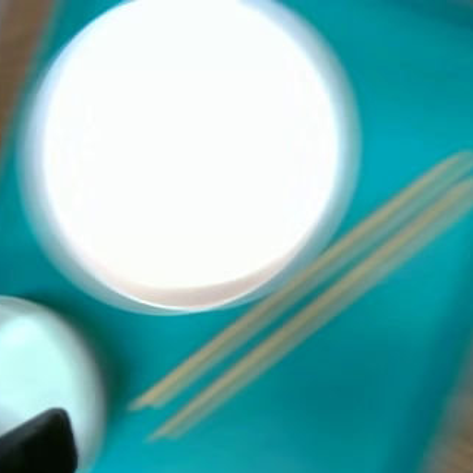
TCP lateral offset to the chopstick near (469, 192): 0.107 meters right
